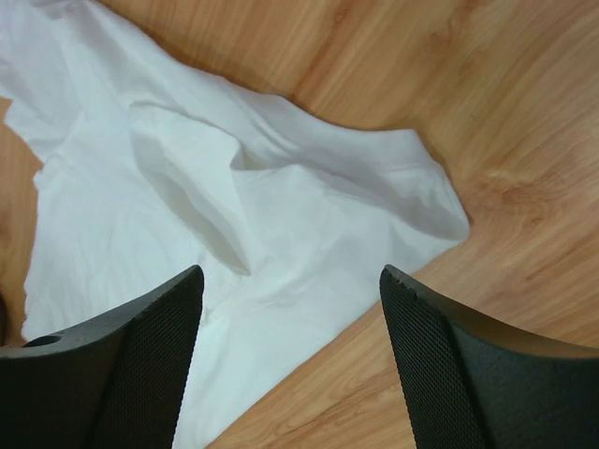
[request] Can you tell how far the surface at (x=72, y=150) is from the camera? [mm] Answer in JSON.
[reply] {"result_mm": 385}
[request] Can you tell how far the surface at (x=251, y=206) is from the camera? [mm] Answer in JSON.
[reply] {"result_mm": 274}
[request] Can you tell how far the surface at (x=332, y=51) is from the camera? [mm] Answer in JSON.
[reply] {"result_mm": 218}
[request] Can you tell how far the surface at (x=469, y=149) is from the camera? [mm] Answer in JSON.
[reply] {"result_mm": 199}
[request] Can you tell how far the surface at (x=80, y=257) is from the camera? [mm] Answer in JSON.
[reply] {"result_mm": 451}
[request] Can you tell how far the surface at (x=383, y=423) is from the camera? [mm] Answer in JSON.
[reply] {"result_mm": 295}
